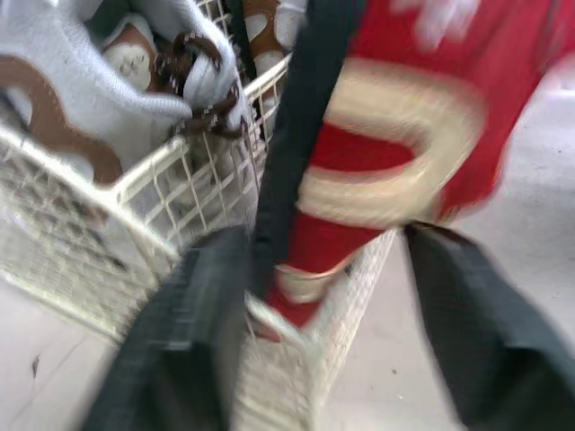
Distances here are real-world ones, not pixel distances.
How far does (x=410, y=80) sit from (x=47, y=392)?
0.229 metres

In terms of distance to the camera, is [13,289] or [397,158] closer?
[397,158]

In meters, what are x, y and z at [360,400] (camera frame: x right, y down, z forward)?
(0.034, 0.089, 0.176)

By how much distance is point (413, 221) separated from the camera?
9.4 centimetres

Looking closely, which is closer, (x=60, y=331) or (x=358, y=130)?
(x=358, y=130)

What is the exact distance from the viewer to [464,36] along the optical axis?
0.217 feet

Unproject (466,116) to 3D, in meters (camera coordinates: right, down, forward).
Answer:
(0.036, -0.021, 0.073)

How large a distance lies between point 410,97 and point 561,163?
31.6 centimetres

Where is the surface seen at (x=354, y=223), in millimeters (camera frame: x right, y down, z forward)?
(16, 1, 91)

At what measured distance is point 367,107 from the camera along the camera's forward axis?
2.94 inches

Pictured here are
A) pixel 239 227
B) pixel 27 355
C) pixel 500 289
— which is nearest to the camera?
pixel 500 289

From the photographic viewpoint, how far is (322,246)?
10.0 cm

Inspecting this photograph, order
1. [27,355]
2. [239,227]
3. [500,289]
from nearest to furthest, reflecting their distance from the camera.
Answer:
1. [500,289]
2. [239,227]
3. [27,355]

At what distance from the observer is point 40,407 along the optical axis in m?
0.185

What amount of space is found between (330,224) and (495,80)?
4.8 cm

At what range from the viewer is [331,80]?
0.241ft

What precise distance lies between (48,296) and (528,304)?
266mm

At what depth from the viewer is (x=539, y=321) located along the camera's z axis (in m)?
0.063

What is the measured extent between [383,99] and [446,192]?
30 millimetres

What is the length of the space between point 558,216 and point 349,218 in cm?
25.0

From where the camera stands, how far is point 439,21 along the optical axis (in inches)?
2.57

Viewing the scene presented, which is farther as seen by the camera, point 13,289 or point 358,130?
point 13,289

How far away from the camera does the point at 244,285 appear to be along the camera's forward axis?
0.305 feet
